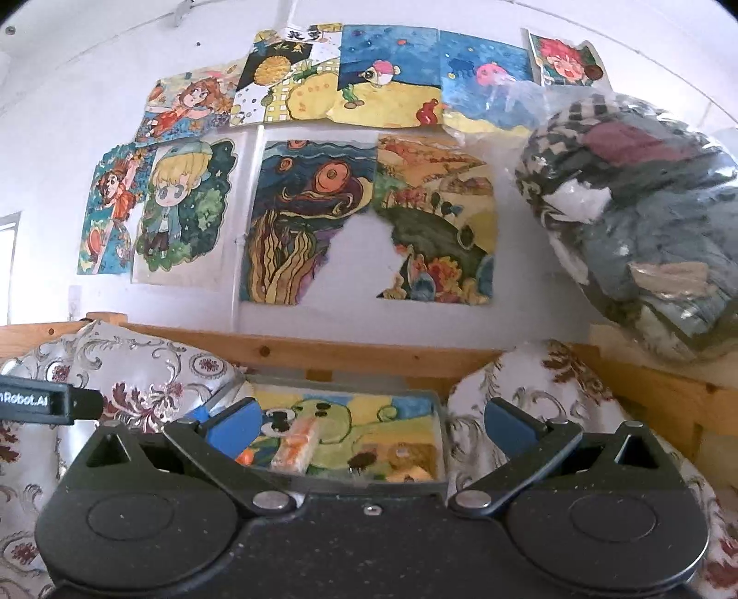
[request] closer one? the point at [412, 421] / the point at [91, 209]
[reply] point at [412, 421]
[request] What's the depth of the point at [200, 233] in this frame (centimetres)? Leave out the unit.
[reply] 68.9
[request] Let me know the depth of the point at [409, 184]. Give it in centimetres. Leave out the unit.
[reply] 68.5
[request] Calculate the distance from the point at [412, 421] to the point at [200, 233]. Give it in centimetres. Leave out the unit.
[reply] 59.4
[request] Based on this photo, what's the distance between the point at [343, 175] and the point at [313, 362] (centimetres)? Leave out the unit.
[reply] 39.2
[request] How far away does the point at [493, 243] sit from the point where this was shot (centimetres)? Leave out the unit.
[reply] 68.6
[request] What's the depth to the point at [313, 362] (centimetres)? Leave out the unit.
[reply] 62.8
